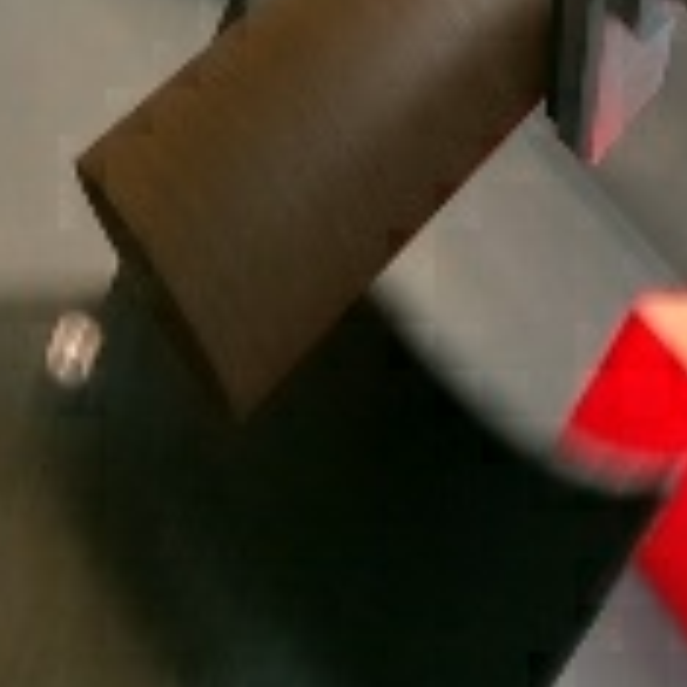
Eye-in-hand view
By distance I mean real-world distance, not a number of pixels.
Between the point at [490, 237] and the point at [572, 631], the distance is 10.6 inches.
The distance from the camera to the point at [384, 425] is 6.9 inches.
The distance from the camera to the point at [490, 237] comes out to 16.2 inches.
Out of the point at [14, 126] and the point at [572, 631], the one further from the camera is the point at [14, 126].
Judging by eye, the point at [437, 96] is 4.7 inches from the camera.
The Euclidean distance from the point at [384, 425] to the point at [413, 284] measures 6.4 inches.
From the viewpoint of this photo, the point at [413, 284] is 13.2 inches away.
